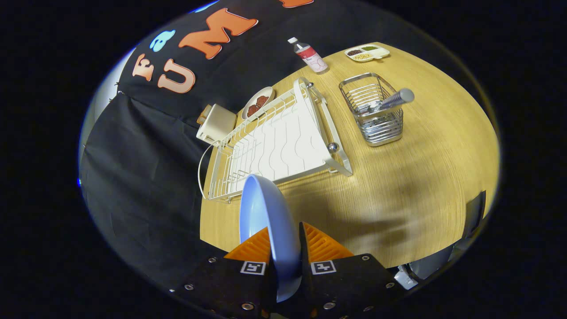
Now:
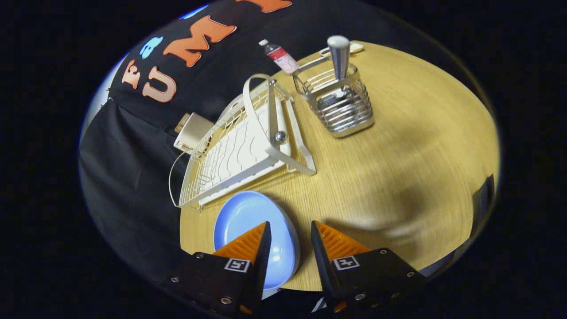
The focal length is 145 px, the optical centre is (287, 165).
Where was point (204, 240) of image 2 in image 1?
[231, 232]
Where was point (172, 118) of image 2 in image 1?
[190, 109]
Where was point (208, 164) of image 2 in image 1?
[239, 157]
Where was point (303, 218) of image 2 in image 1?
[340, 211]
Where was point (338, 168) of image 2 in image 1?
[371, 172]
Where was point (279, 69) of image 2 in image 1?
[304, 64]
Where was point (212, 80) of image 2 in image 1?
[234, 72]
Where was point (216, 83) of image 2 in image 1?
[238, 75]
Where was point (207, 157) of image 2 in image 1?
[235, 149]
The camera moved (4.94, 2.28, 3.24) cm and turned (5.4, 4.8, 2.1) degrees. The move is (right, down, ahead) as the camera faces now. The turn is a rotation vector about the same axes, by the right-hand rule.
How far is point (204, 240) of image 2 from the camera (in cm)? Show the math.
Match in image 1: (231, 232)
Lens distortion: too large to triangulate
Depth ≈ 31.2 cm
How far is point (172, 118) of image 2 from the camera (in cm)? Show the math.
Match in image 1: (190, 109)
Lens distortion: too large to triangulate
Depth ≈ 74.9 cm
